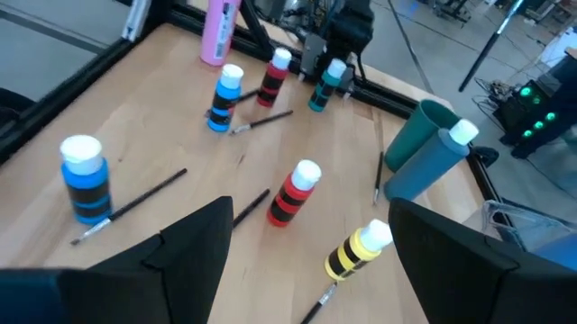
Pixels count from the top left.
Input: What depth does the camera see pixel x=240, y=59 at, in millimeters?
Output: around 590 mm
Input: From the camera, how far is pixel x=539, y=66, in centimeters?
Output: around 351.1 cm
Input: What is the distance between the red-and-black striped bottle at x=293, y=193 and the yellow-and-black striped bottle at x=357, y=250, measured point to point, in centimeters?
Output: around 9.0 cm
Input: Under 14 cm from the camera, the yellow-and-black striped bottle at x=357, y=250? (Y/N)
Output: N
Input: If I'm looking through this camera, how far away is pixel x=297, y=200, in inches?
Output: around 13.0 in
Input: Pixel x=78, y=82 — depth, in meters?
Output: around 0.403 m
